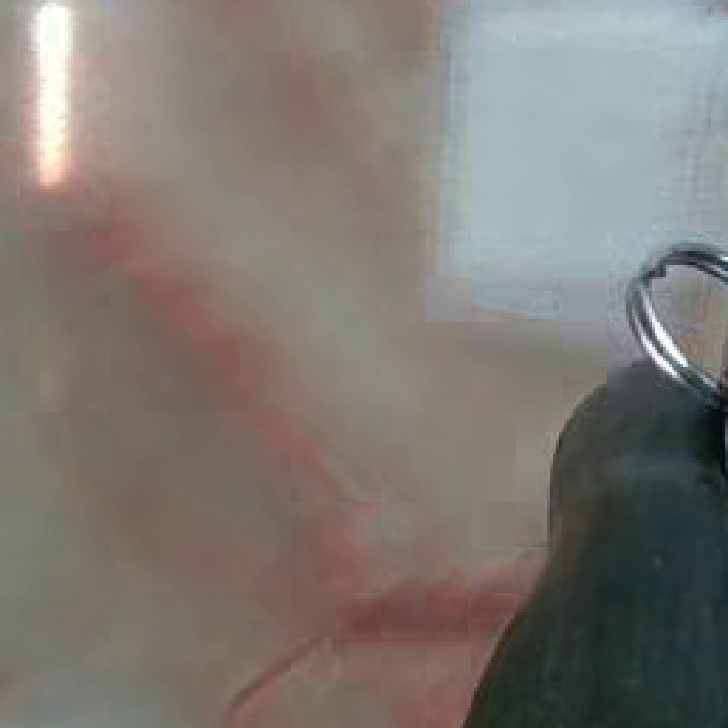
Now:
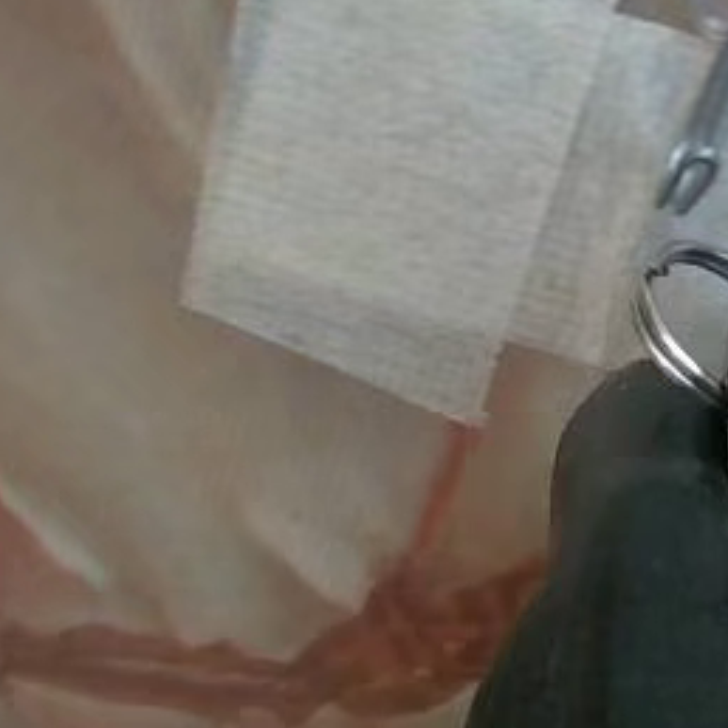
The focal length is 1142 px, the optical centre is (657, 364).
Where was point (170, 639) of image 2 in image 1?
[464, 590]
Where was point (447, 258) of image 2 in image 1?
[622, 222]
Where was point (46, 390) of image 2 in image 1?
[350, 396]
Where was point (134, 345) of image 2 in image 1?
[408, 345]
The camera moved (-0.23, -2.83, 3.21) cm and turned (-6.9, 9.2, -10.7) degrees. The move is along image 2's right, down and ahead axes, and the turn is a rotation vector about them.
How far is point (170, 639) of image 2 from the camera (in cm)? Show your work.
Match in image 1: (464, 590)
Lens distortion: small
Without the rotation = (464, 590) rotated by (6.9, -9.2, 10.7) degrees = (246, 399)
Disparity in y = 399 - 639 = -240 px
Pixels from centre = 399 - 364 = 35 px
Depth = (focal length * move down - pixels from centre * move ahead) / disparity = (1142 * (-2.83) - 35 * 3.21) / (-240) = (-3231.86 - 112.35) / (-240) = -3344.21 / (-240) = 13.9 cm
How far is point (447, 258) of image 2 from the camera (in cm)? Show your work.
Match in image 1: (622, 222)
Lens distortion: small
Without the rotation = (622, 222) rotated by (6.9, -9.2, 10.7) degrees = (475, 55)
Disparity in y = 55 - 258 = -203 px
Pixels from centre = 55 - 364 = -309 px
Depth = (focal length * move down - pixels from centre * move ahead) / disparity = (1142 * (-2.83) - (-309) * 3.21) / (-203) = (-3231.86 - (-991.89)) / (-203) = -2239.97 / (-203) = 11.0 cm
